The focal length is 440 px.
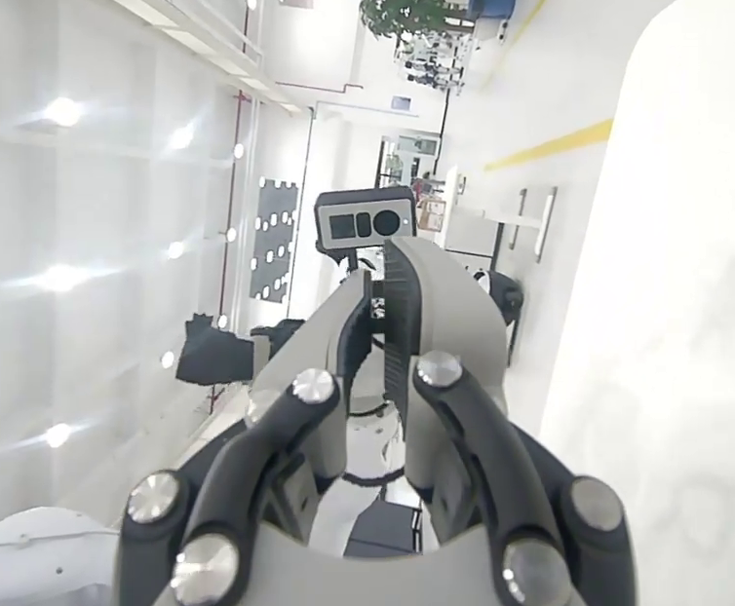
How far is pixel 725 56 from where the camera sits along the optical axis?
335mm

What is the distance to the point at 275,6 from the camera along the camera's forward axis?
6.345 meters

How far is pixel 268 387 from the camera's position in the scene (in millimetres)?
95

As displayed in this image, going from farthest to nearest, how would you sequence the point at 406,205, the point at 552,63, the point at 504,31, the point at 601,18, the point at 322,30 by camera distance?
the point at 322,30 → the point at 504,31 → the point at 552,63 → the point at 601,18 → the point at 406,205

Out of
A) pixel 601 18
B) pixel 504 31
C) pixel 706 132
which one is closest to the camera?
pixel 706 132

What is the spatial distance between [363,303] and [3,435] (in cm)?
615.3

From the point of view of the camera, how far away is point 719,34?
0.345 m

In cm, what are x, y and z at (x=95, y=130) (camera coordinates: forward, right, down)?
(487.7, -312.0, -201.1)

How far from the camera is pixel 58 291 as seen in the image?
4.908 m

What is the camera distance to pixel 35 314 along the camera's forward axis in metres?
4.783

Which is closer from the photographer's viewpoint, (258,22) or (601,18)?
(601,18)

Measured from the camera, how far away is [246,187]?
23.793 ft

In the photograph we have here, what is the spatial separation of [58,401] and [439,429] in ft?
20.595

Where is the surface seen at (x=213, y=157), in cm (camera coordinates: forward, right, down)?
(676.1, -243.1, -235.2)

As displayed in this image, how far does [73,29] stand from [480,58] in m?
4.603

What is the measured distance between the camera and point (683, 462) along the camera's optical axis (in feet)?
1.037

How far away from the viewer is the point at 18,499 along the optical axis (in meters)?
5.065

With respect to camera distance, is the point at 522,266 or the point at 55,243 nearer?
the point at 522,266

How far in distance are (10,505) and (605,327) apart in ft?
21.261

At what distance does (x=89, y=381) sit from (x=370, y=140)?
515.4cm

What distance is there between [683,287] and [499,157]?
4.101 m

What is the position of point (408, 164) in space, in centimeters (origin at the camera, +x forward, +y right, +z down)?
(665.6, 66.5, -221.4)

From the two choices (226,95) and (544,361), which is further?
(226,95)
